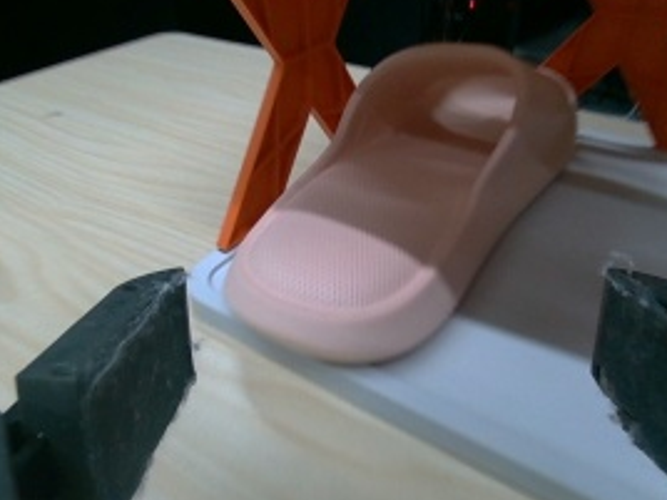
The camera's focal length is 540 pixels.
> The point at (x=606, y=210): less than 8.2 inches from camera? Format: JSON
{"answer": false}
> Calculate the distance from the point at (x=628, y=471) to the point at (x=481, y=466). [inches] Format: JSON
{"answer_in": 1.7}
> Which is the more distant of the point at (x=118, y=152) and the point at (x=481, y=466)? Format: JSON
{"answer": "point at (x=118, y=152)"}
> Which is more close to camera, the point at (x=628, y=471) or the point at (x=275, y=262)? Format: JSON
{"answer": "point at (x=628, y=471)"}
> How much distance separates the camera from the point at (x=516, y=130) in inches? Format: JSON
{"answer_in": 9.2}
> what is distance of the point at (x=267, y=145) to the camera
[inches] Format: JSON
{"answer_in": 10.1}
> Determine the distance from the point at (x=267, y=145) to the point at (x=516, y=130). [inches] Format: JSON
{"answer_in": 4.4}
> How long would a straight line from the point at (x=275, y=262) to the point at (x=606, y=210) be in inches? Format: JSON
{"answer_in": 7.2}
